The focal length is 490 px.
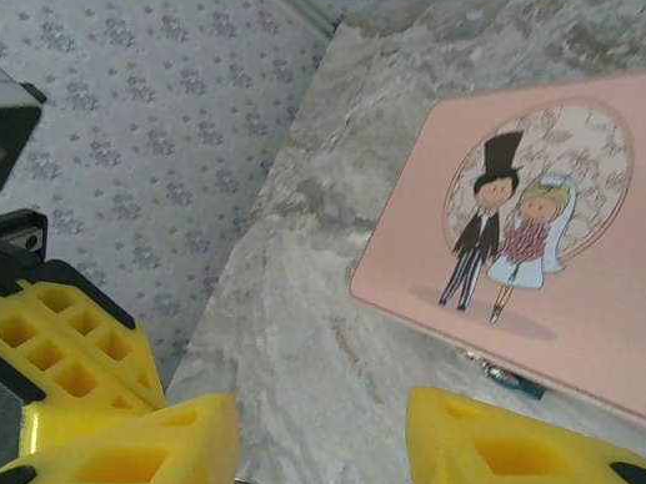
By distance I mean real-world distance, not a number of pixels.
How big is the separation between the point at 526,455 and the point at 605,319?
18.1 centimetres

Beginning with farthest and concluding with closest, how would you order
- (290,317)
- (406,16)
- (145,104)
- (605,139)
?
(145,104) > (406,16) > (290,317) > (605,139)

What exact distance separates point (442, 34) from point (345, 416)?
17.88 inches

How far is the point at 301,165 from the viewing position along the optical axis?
2.373ft

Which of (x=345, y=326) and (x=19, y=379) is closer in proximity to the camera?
(x=19, y=379)

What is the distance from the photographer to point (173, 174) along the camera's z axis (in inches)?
31.26

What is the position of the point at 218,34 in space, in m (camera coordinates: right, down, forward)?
(-0.178, -0.353, 0.813)

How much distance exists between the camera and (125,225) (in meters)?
0.761

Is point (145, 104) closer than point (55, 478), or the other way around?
point (55, 478)

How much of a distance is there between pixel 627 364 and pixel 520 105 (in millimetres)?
182

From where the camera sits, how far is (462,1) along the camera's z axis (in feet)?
1.925

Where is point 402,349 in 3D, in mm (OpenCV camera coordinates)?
(69, 93, 424)

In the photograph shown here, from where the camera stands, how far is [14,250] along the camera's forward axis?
0.167 metres

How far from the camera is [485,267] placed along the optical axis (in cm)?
28.8

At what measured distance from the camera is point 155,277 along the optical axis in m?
0.794

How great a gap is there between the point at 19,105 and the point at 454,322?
240 mm

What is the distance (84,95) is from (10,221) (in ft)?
2.001

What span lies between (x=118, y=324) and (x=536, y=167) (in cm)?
24.4

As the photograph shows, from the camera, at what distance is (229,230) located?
857 millimetres

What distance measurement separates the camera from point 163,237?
795mm

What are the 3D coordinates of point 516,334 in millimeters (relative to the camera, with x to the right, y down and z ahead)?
(100, 48, 255)

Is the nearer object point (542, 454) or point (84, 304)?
point (542, 454)

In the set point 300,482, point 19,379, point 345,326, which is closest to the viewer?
point 19,379
